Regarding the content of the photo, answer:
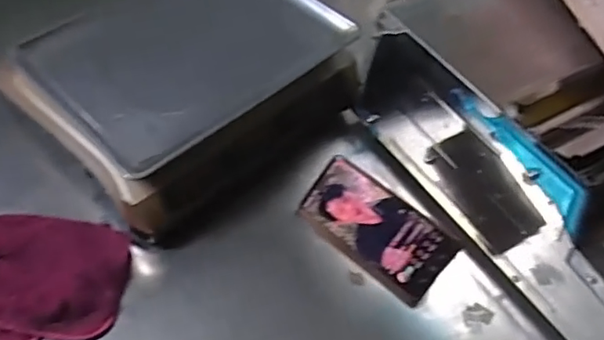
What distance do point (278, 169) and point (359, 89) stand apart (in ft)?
0.460

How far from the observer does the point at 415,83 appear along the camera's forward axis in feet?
1.949

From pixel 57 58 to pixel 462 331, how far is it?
507 millimetres

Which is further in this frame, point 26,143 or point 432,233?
point 26,143

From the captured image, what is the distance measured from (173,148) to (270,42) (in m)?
0.183

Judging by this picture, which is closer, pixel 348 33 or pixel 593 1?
pixel 593 1

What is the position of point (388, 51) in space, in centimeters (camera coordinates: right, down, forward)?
(9.2, -12.7, 61.3)

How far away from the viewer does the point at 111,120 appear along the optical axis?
0.533 meters

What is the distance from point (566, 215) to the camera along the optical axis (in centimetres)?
50.6

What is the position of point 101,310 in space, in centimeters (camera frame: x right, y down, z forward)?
(-19.7, 13.8, 51.3)

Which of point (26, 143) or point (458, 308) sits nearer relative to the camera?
point (458, 308)

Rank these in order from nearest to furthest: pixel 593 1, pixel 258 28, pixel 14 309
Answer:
1. pixel 14 309
2. pixel 593 1
3. pixel 258 28

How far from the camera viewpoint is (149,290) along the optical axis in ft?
1.755

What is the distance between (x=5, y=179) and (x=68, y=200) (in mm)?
87

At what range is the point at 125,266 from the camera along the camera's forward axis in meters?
0.538

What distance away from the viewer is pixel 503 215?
0.565 metres

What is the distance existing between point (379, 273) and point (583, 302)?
185 mm

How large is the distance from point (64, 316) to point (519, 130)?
0.455 m

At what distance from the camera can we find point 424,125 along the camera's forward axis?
614 mm

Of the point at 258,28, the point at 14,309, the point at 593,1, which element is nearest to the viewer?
the point at 14,309

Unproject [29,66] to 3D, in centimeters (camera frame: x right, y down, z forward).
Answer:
(-28.7, -11.0, 55.1)

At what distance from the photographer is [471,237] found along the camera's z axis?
62.2cm

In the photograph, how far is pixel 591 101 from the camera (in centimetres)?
54.8
